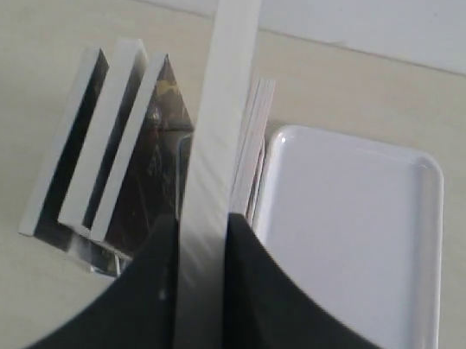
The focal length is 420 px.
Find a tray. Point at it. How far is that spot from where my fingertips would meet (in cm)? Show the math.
Where the fingertips would meet: at (200, 244), depth ≈ 12.0 cm
Tray: at (348, 218), depth ≈ 48.1 cm
Forward = object depth − fingertip depth = 48.1 − 12.0 = 36.1 cm
Right of the fingertips ≈ 16.5 cm
Down from the fingertips ≈ 6.6 cm
Total distance = √(forward² + right² + down²) = √(36.1² + 16.5² + 6.6²) = 40.2 cm
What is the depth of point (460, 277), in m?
0.451
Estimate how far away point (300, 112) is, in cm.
54.0
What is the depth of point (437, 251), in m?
0.459
